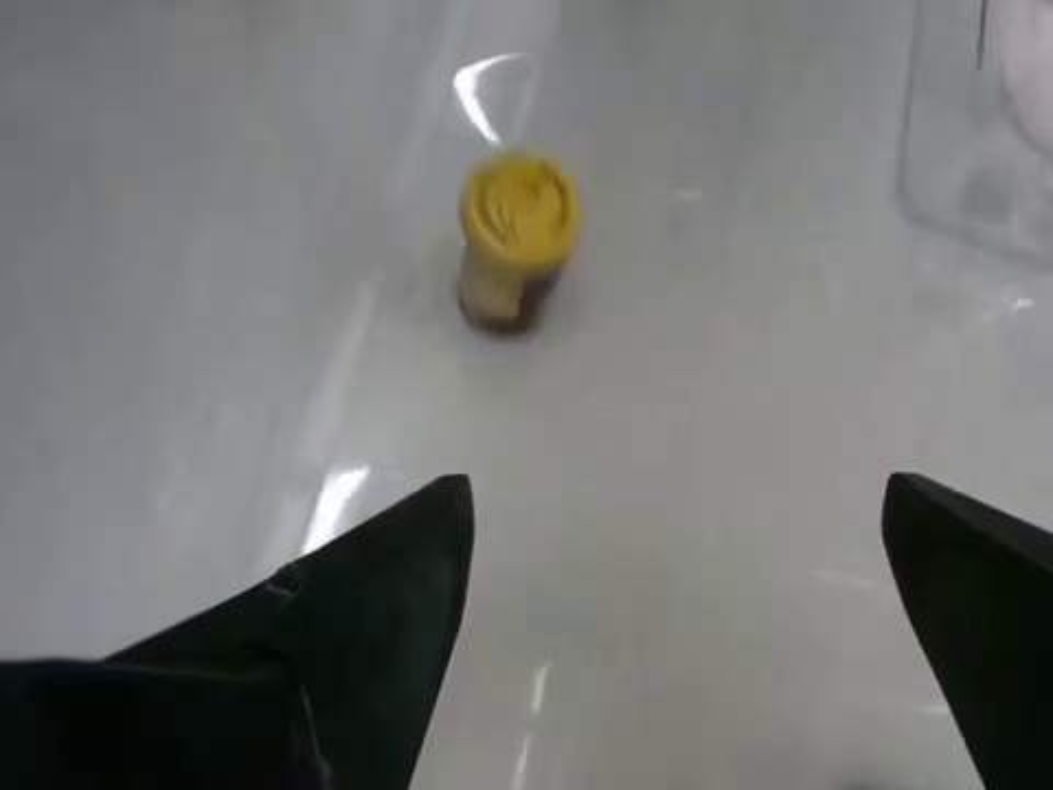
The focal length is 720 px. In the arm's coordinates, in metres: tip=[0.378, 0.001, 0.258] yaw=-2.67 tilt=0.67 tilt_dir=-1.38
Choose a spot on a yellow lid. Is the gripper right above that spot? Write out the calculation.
Yellow lid: at (516, 207)
Going straight down, the gripper lands at: (537, 573)
Offset right in the picture ≈ -0.024 m
Offset up in the picture ≈ 0.137 m
Picture right, in the arm's axes = (cos(yaw), sin(yaw)) = (cos(-2.67), sin(-2.67)) = (-0.891, -0.454)
Picture up, in the arm's axes = (-sin(yaw), cos(yaw)) = (0.454, -0.891)
Move = offset right × picture right + offset up × picture up = -0.024 × (-0.891, -0.454) + 0.137 × (0.454, -0.891) = (0.084, -0.111) m
New position = tip + move = (0.378, 0.001) + (0.084, -0.111) = (0.462, -0.110) m
Distance to move = √(0.084² + (-0.111)²) = 0.139 m
Lined up (within 0.02 m)? 0.139 ≥ 0.02, so no
